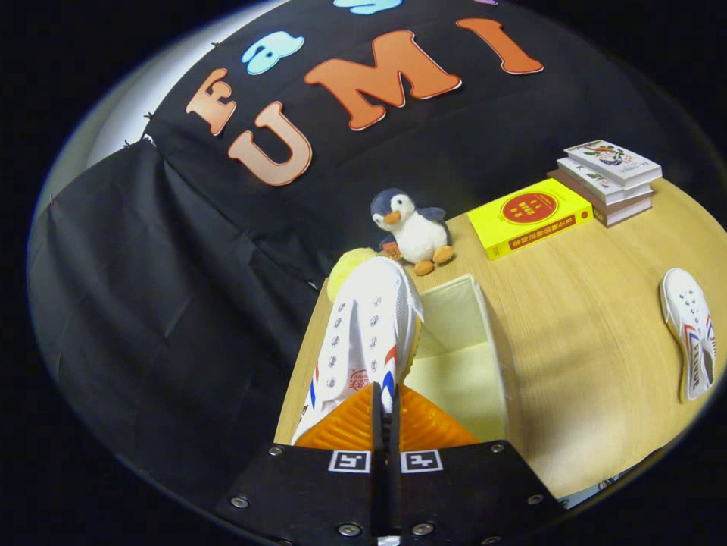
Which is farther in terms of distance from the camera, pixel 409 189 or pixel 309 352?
pixel 409 189

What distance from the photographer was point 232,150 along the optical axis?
29.18 inches

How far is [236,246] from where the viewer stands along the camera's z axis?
3.231ft

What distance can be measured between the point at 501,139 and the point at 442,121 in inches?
6.99

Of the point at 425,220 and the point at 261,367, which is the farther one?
the point at 261,367

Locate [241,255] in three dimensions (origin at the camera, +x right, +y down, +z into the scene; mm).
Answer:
(-531, -92, 992)

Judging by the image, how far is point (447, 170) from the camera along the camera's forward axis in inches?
25.65

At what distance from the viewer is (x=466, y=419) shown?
0.263 m

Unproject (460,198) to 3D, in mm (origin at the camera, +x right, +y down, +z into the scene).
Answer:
(299, -272, 704)

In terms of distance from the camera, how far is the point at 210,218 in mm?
917

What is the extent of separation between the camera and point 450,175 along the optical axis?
660 mm

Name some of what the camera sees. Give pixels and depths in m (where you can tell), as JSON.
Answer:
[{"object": "wooden table", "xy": [589, 364], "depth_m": 0.199}, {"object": "toy penguin", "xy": [413, 227], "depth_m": 0.538}, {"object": "white shoe", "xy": [366, 334]}, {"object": "storage box", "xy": [499, 356]}, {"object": "yellow book", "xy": [530, 216], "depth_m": 0.427}]

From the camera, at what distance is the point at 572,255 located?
0.336 m

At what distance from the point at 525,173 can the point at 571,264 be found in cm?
42.4

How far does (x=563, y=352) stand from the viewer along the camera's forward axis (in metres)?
0.242

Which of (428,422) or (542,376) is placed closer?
(428,422)

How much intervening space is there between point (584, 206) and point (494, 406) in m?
0.462

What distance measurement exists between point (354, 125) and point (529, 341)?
2.447ft
